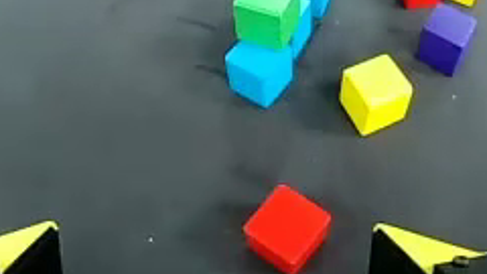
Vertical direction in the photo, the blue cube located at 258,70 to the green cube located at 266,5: up.
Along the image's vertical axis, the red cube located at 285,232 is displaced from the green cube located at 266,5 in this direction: down.
